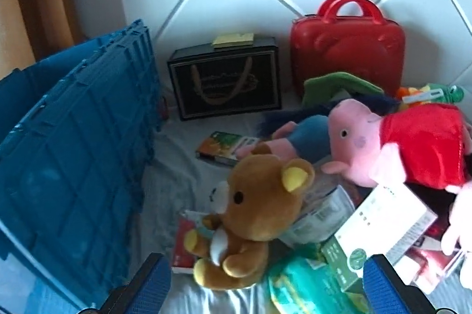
Prompt: The brown plush bear at 258,201 less wide than 200 mm?
Response: yep

Prompt: Seen from the camera, which is farther off, the brown plush bear at 258,201 or the blue bin at 35,176?
Response: the brown plush bear

Prompt: The brown plush bear at 258,201 length?
Response: 172 mm

